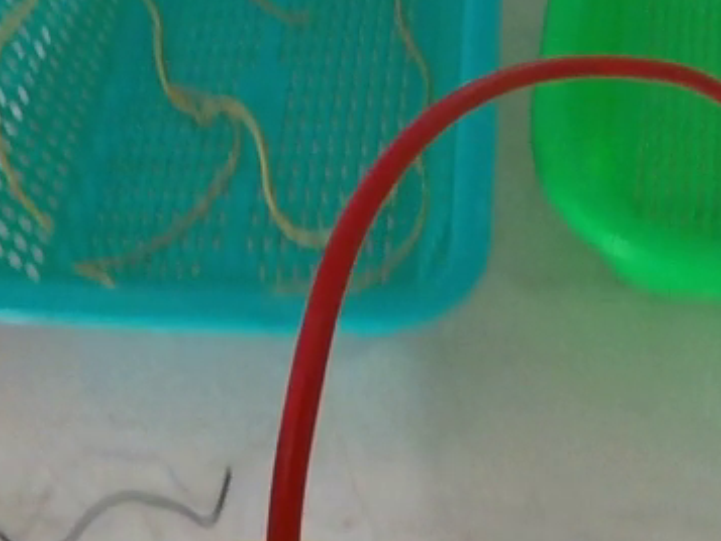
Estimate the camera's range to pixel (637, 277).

13.9 inches

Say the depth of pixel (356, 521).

13.7 inches

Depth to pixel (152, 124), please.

17.9 inches

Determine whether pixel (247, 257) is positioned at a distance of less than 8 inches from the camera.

No

